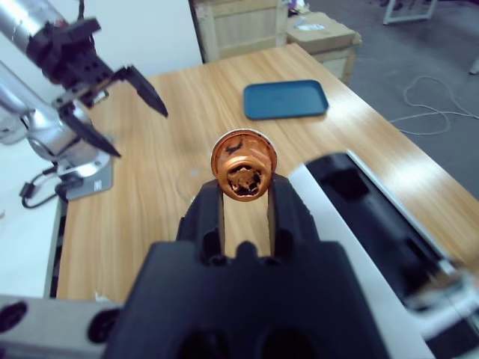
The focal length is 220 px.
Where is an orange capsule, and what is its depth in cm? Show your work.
Position in the image: (244, 164)
Endpoints: (243, 129), (243, 201)
Span in the image = 201 - 129 = 72 px
Real span ≈ 3.6 cm
Depth = focal length × real span / span in the image = 220 × 3.6 / 72 = 11.0 cm
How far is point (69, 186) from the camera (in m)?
0.514
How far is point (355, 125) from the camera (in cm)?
59.3
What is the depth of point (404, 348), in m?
0.144
